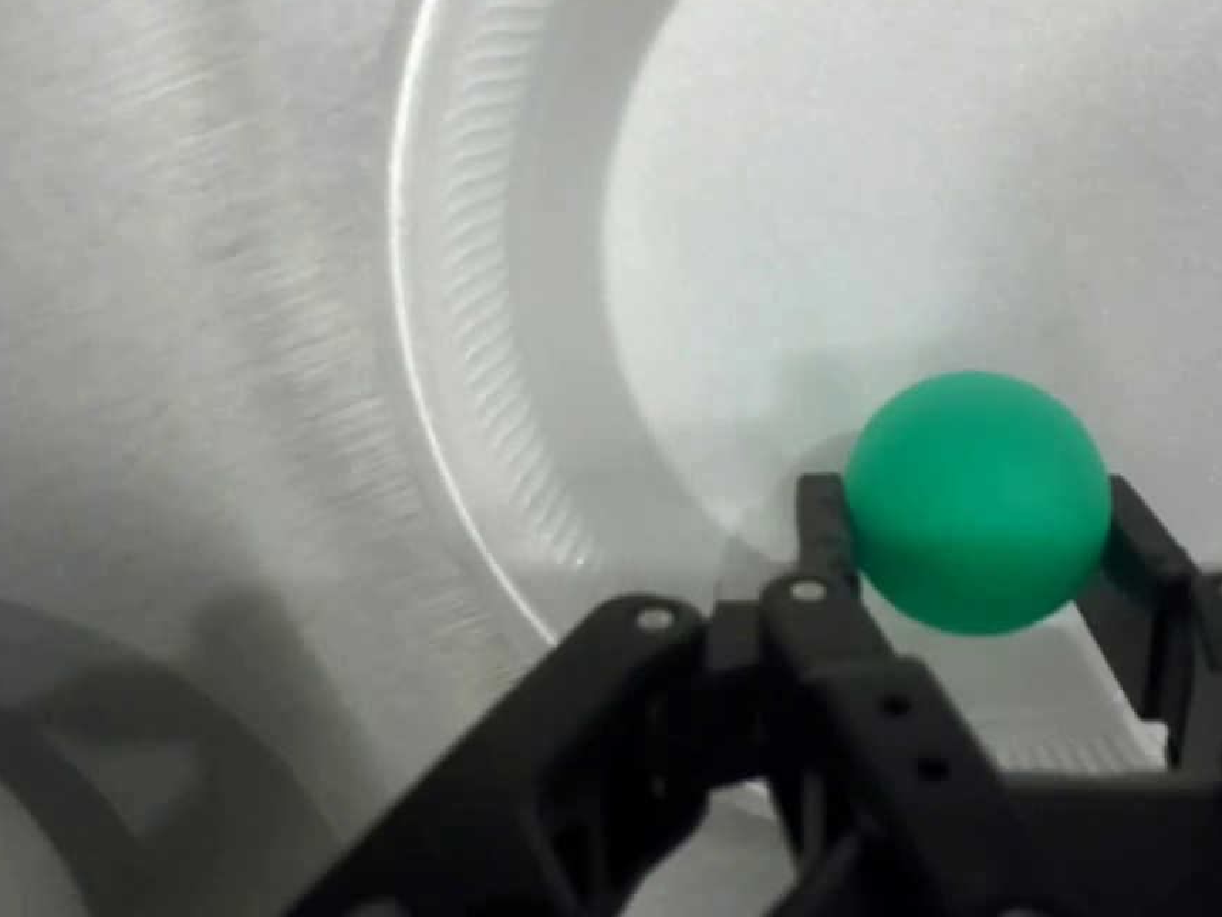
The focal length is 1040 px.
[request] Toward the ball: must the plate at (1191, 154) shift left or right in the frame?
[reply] Left.
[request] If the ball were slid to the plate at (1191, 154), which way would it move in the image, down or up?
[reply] Up.
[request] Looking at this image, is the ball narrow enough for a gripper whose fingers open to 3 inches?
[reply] Yes.
